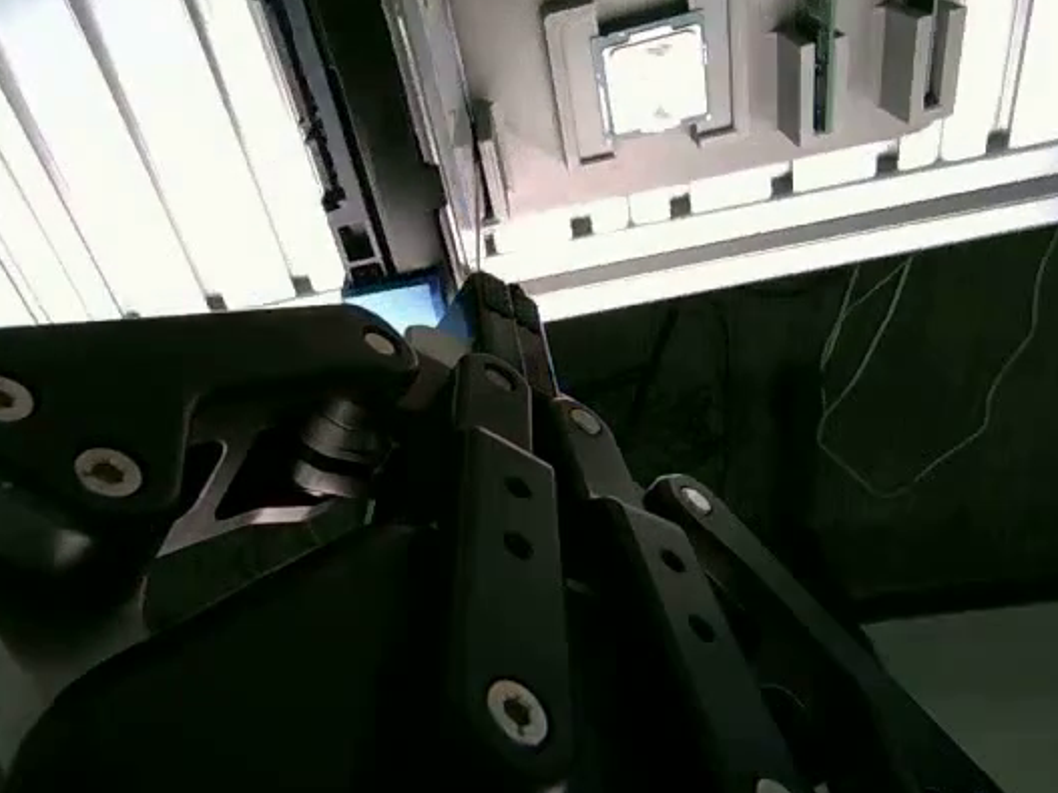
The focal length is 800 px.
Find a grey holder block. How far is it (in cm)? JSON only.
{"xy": [571, 25], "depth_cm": 26.1}
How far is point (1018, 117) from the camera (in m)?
0.293
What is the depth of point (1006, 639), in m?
1.642
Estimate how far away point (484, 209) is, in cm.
27.0
